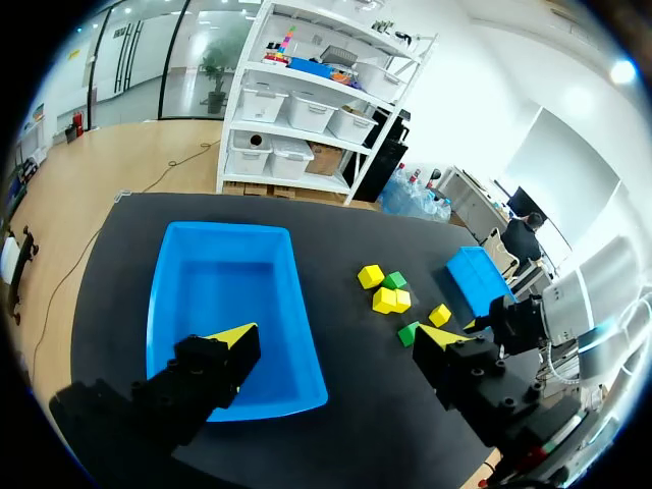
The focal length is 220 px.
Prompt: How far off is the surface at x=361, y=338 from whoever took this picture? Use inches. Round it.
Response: 12 in

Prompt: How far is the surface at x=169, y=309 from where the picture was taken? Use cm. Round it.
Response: 19 cm

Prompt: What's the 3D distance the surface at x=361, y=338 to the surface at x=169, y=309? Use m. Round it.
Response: 0.27 m

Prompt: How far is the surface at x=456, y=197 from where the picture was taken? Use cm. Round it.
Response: 285 cm

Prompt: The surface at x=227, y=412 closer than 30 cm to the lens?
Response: Yes

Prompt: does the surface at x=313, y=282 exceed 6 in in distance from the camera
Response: Yes

